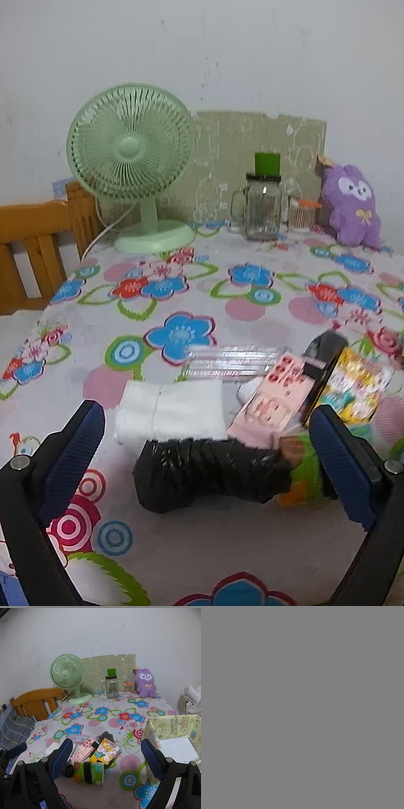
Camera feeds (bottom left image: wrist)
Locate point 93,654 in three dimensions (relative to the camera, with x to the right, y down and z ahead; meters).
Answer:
(-0.056, -0.393, 0.608)

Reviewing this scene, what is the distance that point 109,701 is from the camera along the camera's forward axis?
57.0 centimetres

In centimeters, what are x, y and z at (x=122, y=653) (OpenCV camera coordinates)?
(15.2, -39.3, 58.1)

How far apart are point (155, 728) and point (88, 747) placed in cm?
19.1

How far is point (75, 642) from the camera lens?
570mm

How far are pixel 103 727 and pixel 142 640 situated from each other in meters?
0.648

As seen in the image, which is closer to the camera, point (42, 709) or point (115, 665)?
point (115, 665)

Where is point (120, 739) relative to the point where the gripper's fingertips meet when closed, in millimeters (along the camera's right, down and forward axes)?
(55, 57, 171)

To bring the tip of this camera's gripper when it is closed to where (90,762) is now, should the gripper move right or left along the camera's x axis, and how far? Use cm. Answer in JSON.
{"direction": "left", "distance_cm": 3.5}

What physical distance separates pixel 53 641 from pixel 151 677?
80.8cm

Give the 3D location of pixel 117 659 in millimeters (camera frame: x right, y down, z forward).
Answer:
(117, -351, 608)

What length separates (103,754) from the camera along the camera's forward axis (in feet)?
0.697

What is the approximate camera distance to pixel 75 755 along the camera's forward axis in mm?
239

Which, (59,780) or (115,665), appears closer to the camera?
(59,780)

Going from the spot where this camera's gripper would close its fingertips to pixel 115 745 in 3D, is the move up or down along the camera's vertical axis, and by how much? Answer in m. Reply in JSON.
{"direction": "down", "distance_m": 0.045}

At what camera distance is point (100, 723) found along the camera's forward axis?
0.390 m

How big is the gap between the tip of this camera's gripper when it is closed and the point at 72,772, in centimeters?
13.8

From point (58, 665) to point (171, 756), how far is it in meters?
0.624

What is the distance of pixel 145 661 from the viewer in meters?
0.580

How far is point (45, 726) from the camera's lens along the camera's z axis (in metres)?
0.417

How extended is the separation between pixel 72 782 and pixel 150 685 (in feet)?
2.067

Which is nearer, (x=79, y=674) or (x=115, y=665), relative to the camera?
(x=79, y=674)

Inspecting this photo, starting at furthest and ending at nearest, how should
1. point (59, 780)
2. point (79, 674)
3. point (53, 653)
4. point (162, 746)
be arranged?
1. point (53, 653)
2. point (79, 674)
3. point (162, 746)
4. point (59, 780)

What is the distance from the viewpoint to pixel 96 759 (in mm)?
213

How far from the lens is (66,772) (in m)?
0.172

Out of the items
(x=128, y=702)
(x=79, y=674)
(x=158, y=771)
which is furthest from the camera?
(x=128, y=702)

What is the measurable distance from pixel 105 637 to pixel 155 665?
1.356 feet
